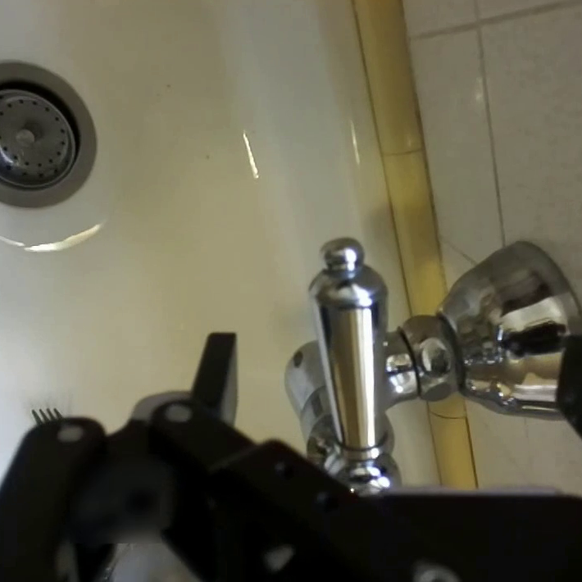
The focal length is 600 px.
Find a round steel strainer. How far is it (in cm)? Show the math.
Pixel: (22, 134)
Edge pixels: (1, 180), (43, 96)
Size in the image = sqrt((43 - 1)**2 + (180 - 96)**2) = 94 px
Actual size ~ 8.0 cm
Distance = focal length * actual size / size in the image = 600 * 8.0 / 94 = 51.1 cm
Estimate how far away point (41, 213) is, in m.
0.53
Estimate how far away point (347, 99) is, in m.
0.40
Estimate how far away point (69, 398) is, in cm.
59.5
